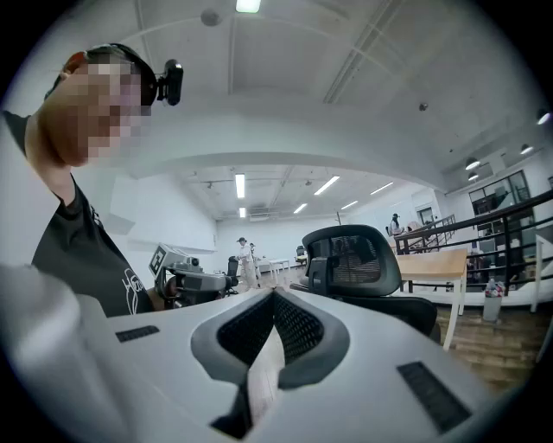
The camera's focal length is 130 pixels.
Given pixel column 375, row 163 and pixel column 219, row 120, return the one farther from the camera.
pixel column 375, row 163
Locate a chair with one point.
column 367, row 272
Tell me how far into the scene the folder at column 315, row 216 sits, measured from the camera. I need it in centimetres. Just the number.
No folder in this image
